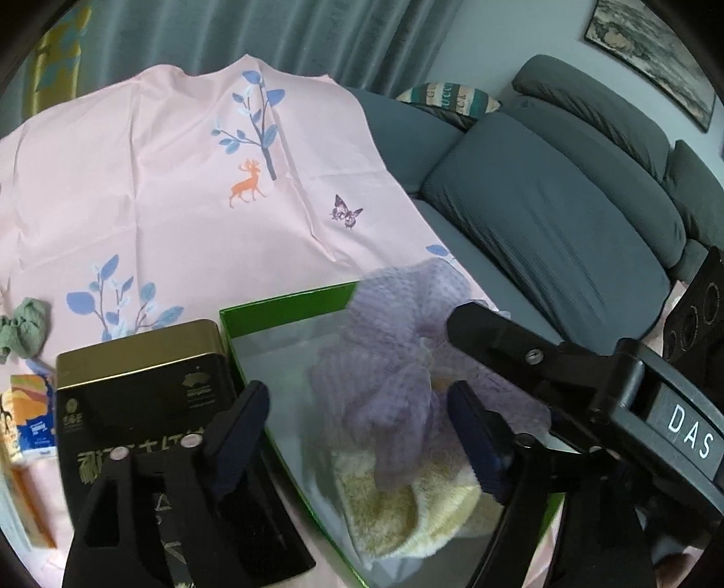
Guess how far point (188, 421) is from the lens. (Unit: m)

0.105 metres

Which is more close to camera, point (279, 539) or point (326, 158)?

Point (279, 539)

Of the two, point (546, 203) and point (254, 505), which one is farther back?

Point (546, 203)

Point (179, 326) — depth (m)?

0.136 metres

What is the depth value of point (397, 452) (m)?

0.110 metres

